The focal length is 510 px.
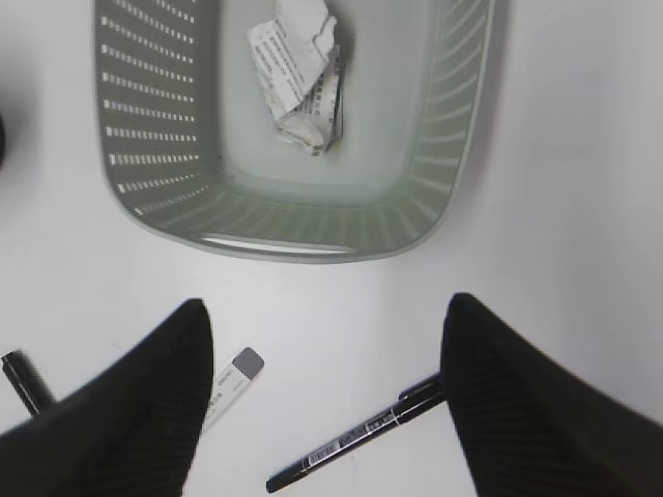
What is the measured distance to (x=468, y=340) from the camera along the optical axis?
0.102 metres

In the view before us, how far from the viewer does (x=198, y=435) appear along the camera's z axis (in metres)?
0.112

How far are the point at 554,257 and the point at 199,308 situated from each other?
238mm

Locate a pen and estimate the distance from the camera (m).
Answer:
[357, 436], 0.305 m

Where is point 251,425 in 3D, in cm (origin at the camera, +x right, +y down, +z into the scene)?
(-5.1, 12.1, 31.6)

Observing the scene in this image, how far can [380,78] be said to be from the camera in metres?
0.285

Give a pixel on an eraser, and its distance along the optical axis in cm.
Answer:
(233, 384), 30.3 cm

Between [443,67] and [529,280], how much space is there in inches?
5.09

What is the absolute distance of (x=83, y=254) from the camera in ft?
1.021

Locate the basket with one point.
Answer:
(281, 222)

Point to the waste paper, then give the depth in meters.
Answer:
(301, 72), 0.286 meters

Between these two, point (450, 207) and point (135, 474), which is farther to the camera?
point (450, 207)

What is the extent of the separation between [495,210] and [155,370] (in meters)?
0.240

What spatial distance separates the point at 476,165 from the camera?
28.8 cm

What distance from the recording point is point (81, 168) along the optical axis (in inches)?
11.99

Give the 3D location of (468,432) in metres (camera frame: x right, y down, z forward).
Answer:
(0.028, 0.041, 0.104)

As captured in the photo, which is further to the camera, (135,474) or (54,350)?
(54,350)

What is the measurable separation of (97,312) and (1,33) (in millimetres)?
173

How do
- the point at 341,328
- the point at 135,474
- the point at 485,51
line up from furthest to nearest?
the point at 341,328, the point at 485,51, the point at 135,474

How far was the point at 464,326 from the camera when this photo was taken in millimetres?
104

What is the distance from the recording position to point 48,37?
29.6 centimetres
